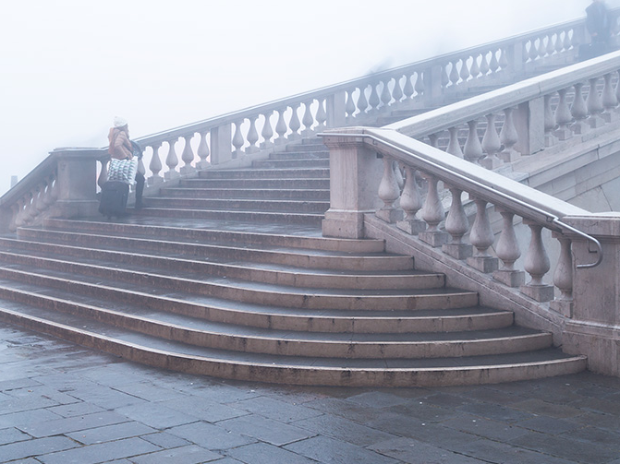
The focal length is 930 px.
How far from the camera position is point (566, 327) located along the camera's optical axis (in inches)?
263

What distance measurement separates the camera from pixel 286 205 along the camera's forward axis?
10.8m

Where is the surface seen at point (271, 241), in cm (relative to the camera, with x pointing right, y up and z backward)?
(-40, -8, -900)

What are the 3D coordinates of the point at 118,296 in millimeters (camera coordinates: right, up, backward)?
(-1829, -609, -8734)

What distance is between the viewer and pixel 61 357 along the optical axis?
702 cm

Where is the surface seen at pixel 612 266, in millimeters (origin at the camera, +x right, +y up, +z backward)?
(2013, -223, -6417)

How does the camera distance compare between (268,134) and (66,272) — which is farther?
(268,134)

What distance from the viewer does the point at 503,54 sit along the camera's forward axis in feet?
57.5

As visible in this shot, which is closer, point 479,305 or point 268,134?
point 479,305

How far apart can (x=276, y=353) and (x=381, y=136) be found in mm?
2576

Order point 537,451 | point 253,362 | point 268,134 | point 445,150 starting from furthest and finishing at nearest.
point 268,134 > point 445,150 > point 253,362 > point 537,451

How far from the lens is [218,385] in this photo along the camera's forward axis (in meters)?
6.12

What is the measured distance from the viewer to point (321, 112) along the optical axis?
1480 cm

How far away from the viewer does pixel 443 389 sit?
6.02m

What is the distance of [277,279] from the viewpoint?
792 centimetres

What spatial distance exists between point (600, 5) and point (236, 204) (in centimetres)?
1050

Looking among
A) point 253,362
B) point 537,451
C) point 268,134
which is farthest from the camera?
point 268,134

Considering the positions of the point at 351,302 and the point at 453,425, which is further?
the point at 351,302

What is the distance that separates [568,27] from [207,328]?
14.5m

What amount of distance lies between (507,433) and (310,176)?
7027mm

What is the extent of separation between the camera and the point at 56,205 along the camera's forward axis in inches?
496

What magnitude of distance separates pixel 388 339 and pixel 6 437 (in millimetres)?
2898

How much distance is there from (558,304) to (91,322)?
3.97 metres
